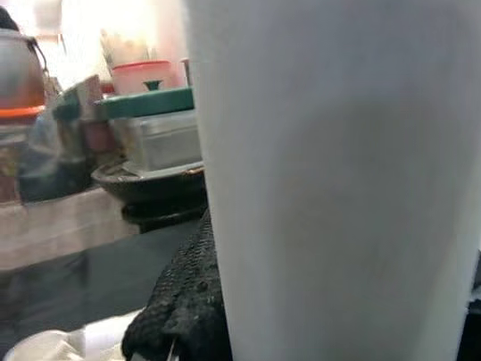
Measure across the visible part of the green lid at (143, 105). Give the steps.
True size ≈ 5.2 cm
Edges: (142, 93), (145, 115)
Apparent size = √((145 - 142)² + (115 - 93)²) = 22 px
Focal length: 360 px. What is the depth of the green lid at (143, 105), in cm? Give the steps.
Depth = focal length · true size / apparent size = 360 · 5.2 / 22 = 85.1 cm
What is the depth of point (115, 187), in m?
0.886
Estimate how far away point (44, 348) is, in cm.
39.8
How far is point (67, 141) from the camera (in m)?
1.073
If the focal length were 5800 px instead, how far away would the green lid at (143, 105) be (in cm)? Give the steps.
Depth = focal length · true size / apparent size = 5800 · 5.2 / 22 = 1370.9 cm
